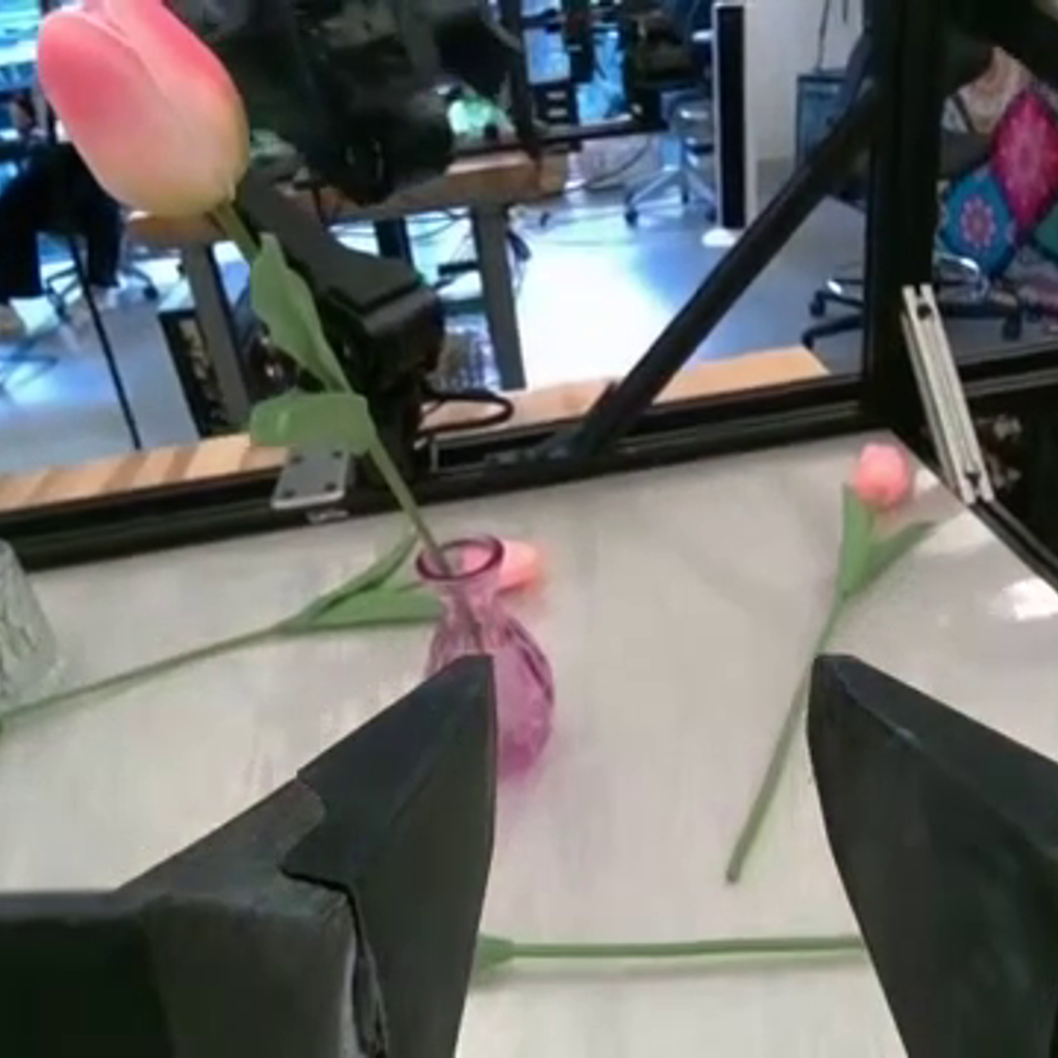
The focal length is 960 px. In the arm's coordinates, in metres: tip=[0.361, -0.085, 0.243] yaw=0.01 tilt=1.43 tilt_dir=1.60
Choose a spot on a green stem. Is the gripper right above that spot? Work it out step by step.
Green stem: at (742, 853)
Where the gripper would land: below the picture
Gap right in the picture ≈ 0.039 m
Gap up in the picture ≈ 0.193 m
Picture right, in the arm's axes = (cos(yaw), sin(yaw)) = (cos(0.01), sin(0.01)) = (1.000, 0.010)
Picture up, in the arm's axes = (-sin(yaw), cos(yaw)) = (-0.010, 1.000)
Move = gap right × picture right + gap up × picture up = 0.039 × (1.000, 0.010) + 0.193 × (-0.010, 1.000) = (0.037, 0.193) m
Goal = tip + move = (0.361, -0.085) + (0.037, 0.193) = (0.398, 0.108) m
Length of the move = √(0.037² + 0.193²) = 0.197 m
Lined up (within 0.02 m)? 0.197 ≥ 0.02, so no
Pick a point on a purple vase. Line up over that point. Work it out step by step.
Purple vase: at (480, 630)
Where the gripper would land: below the picture
Gap right in the picture ≈ -0.062 m
Gap up in the picture ≈ 0.246 m
Picture right, in the arm's axes = (cos(yaw), sin(yaw)) = (cos(0.01), sin(0.01)) = (1.000, 0.010)
Picture up, in the arm's axes = (-sin(yaw), cos(yaw)) = (-0.010, 1.000)
Move = gap right × picture right + gap up × picture up = -0.062 × (1.000, 0.010) + 0.246 × (-0.010, 1.000) = (-0.064, 0.245) m
Goal = tip + move = (0.361, -0.085) + (-0.064, 0.245) = (0.297, 0.160) m
Length of the move = √((-0.064)² + 0.245²) = 0.253 m
Lined up already (within 0.02 m)? 0.253 ≥ 0.02, so no
